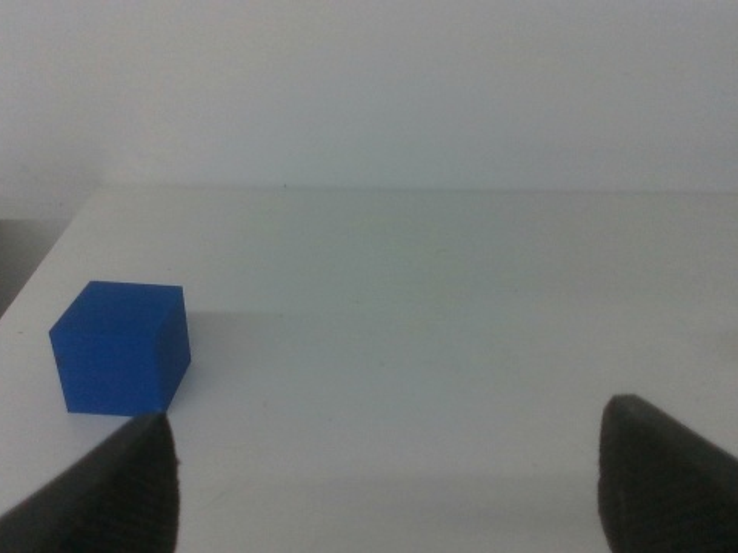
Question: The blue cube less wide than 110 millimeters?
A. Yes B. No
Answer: A

